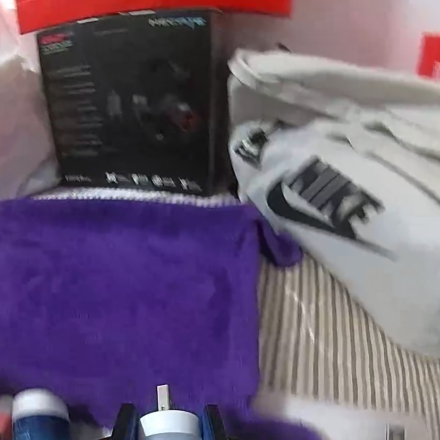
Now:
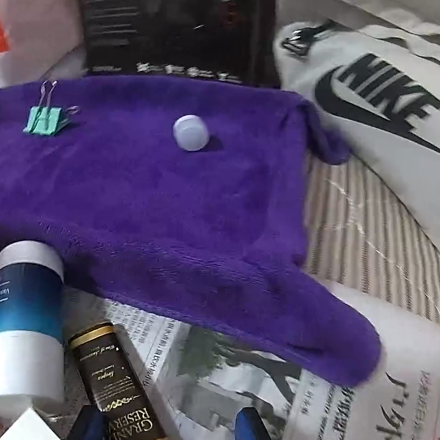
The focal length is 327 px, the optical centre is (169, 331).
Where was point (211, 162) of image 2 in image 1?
[180, 288]
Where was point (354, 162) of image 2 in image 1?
[306, 261]
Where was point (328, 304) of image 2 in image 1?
[275, 429]
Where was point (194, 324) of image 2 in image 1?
out of view
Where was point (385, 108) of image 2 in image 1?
[330, 213]
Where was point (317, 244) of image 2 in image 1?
[273, 359]
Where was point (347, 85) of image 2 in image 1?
[295, 191]
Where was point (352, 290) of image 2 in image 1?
[303, 398]
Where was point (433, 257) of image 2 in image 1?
[380, 342]
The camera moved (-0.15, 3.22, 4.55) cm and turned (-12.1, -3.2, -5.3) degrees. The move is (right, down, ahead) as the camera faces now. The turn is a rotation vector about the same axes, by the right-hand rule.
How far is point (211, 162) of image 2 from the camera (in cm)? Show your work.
In image 1: (180, 288)
Lens distortion: too large to triangulate
Depth by eye ≈ 20.7 cm
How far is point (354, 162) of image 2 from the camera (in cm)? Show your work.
In image 1: (306, 261)
Lens distortion: too large to triangulate
Depth by eye ≈ 22.3 cm
